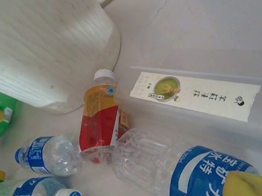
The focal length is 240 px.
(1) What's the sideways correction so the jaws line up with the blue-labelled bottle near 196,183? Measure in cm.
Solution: 6.8 cm to the right
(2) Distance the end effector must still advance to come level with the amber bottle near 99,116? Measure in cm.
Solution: About 17.8 cm
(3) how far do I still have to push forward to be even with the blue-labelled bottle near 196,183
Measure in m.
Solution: About 0.063 m
